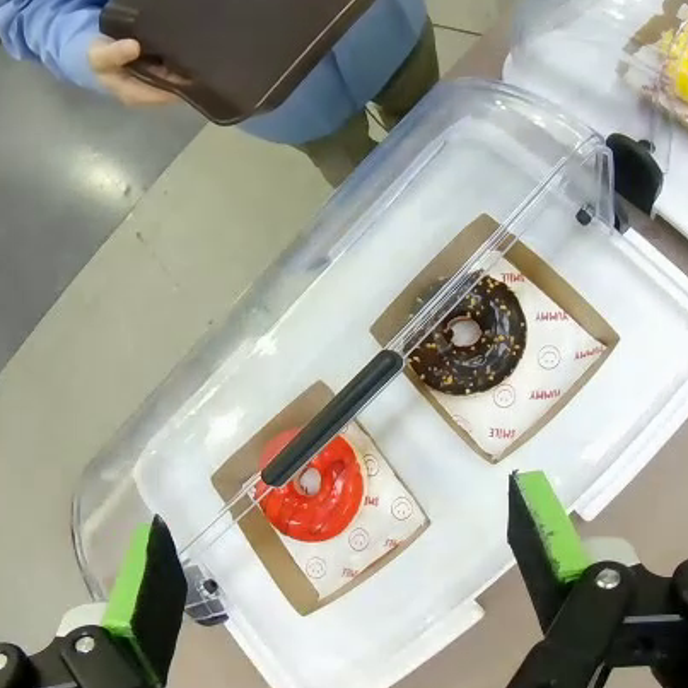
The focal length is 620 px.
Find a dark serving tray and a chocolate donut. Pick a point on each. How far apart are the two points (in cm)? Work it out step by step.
Dark serving tray: at (277, 17), depth ≈ 42.8 cm
Chocolate donut: at (456, 371), depth ≈ 44.4 cm
Gap in the image plane ≈ 29.6 cm
Depth gap = 44.4 - 42.8 = 1.6 cm
Straight-line distance = √(gap in the image plane² + depth gap²) = √(29.6² + 1.6²) = 29.6 cm
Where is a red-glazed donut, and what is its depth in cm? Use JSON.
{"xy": [311, 518], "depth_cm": 46.3}
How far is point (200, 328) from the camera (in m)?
1.627
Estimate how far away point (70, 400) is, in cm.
177.3
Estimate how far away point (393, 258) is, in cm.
49.9
